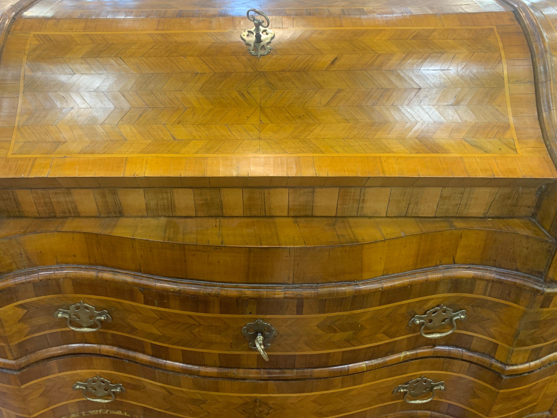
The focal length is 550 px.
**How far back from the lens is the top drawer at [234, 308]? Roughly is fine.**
96 centimeters

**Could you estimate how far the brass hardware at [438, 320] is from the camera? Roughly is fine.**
100 centimeters

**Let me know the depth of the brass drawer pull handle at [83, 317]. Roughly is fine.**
100 centimeters

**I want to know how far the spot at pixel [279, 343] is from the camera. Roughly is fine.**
100 centimeters

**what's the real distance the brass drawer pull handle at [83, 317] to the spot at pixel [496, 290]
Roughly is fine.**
74 centimeters

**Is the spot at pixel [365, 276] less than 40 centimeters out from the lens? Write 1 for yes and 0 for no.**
0

